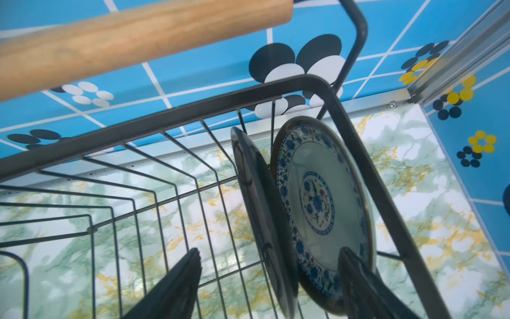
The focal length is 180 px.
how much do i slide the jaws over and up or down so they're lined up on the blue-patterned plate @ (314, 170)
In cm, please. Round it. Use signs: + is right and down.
[4, -1]
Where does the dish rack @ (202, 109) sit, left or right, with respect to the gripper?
left
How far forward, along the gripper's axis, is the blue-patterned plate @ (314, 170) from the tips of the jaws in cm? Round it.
7
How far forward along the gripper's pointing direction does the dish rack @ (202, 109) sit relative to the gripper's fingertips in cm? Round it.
5
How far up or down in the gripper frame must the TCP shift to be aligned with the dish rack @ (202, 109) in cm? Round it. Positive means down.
-6
